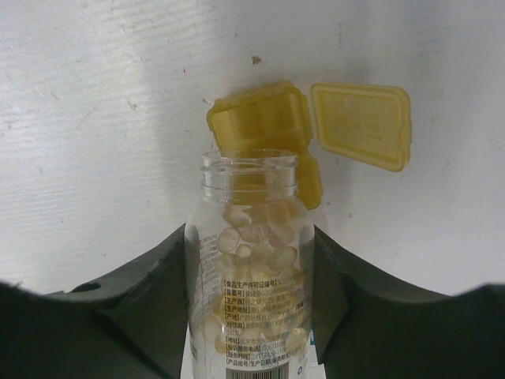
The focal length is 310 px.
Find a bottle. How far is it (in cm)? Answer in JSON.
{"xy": [249, 230], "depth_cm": 10.5}
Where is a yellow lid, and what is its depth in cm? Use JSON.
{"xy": [364, 120], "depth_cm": 10.5}
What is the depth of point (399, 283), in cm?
7.6
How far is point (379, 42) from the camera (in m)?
0.129
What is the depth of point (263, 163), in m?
0.104
